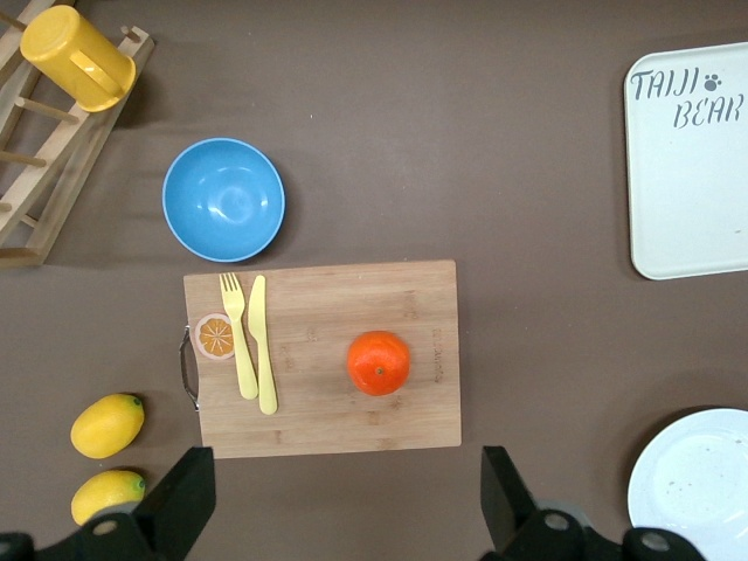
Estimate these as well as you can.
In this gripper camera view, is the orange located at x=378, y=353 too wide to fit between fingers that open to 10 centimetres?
nope

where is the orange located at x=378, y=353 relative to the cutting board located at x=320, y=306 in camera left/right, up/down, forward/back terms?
6.9 centimetres right, 5.0 centimetres down, 4.7 centimetres back

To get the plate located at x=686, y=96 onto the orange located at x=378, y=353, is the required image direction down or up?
down

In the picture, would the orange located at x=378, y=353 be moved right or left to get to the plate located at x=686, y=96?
right

